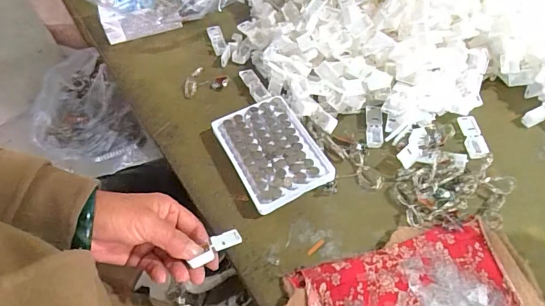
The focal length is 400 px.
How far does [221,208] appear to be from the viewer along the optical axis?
0.430 m

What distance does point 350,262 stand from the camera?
0.383 metres

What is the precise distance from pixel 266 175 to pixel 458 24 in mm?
299

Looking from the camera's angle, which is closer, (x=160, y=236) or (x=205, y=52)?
(x=160, y=236)

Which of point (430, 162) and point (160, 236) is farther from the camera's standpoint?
point (430, 162)

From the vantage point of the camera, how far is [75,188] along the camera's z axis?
35.2cm

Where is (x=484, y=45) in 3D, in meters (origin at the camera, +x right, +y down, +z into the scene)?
(0.264, -0.134, 0.491)

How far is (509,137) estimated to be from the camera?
0.476 metres

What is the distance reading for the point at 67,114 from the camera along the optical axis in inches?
44.80

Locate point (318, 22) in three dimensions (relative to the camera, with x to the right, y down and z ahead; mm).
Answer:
(55, -158, 476)

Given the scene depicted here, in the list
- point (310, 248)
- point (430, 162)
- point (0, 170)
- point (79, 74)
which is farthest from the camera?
point (79, 74)

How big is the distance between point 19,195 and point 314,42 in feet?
1.120

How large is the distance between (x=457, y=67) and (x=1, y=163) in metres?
0.496

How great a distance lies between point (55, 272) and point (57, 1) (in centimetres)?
157.6

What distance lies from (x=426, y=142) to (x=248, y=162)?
20.6 centimetres

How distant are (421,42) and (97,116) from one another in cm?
95.1

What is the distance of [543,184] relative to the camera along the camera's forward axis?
1.441ft

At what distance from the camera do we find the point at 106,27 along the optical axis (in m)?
0.535

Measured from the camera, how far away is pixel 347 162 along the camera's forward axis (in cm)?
46.0

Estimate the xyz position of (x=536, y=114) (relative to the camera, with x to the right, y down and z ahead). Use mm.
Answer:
(316, -47, 472)

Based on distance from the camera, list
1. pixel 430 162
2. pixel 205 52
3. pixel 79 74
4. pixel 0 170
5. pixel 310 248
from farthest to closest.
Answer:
pixel 79 74, pixel 205 52, pixel 430 162, pixel 310 248, pixel 0 170

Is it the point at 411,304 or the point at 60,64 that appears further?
the point at 60,64

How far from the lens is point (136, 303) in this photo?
42.2 cm
